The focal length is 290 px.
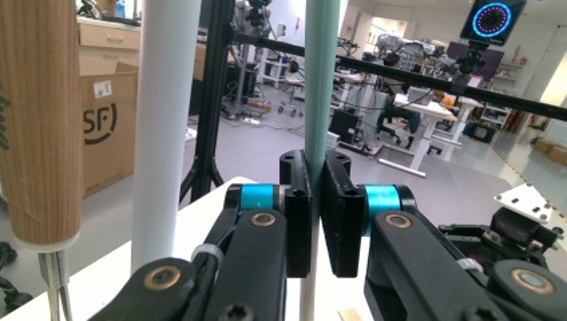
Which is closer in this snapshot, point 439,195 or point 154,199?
point 154,199

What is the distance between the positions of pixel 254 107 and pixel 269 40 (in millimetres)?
2690

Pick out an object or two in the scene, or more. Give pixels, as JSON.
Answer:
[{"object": "whisk", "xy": [40, 121]}]

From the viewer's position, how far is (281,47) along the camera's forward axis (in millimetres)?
1226

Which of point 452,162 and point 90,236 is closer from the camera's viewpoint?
point 90,236

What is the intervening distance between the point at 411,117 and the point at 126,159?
3.230 m

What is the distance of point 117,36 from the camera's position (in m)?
2.440

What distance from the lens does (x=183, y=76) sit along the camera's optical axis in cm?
10.6

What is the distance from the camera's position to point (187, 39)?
0.334ft

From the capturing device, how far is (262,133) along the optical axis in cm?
315.5

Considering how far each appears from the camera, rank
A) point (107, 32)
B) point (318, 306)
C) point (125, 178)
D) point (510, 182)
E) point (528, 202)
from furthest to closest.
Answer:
1. point (510, 182)
2. point (107, 32)
3. point (125, 178)
4. point (318, 306)
5. point (528, 202)

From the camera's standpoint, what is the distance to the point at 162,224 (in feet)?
0.405

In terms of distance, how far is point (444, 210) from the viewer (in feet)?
7.687

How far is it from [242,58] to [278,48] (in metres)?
2.315

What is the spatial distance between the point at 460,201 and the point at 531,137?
4361 millimetres

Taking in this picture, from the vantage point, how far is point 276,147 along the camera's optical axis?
2.840 meters

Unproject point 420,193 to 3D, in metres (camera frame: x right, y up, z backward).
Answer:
(1.223, -0.303, -2.561)

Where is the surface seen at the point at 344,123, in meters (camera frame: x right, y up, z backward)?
(0.672, 0.386, -3.162)
